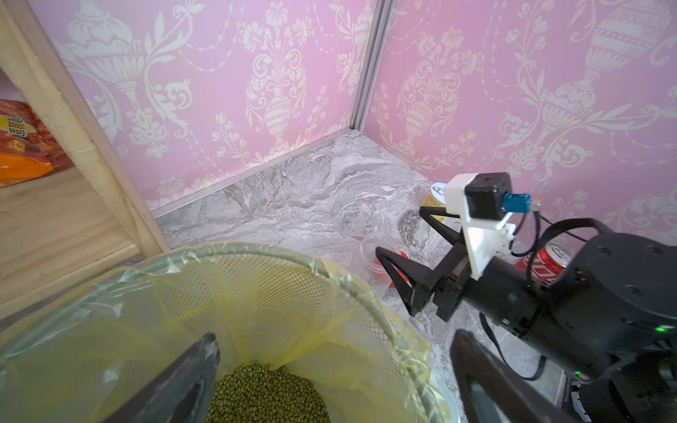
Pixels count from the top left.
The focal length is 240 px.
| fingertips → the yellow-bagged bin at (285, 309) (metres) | 0.12 |
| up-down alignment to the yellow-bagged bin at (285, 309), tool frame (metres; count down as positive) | 0.08 |
